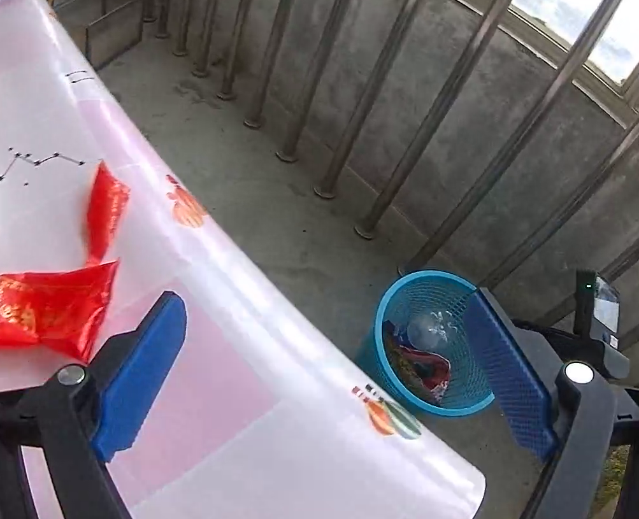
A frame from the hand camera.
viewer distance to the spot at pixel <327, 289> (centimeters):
84.3
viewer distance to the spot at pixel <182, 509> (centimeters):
16.9
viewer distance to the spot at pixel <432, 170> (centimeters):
87.3
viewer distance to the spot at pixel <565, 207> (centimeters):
58.1
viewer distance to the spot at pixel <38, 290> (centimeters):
18.6
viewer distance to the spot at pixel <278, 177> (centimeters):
97.4
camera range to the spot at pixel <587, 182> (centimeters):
53.9
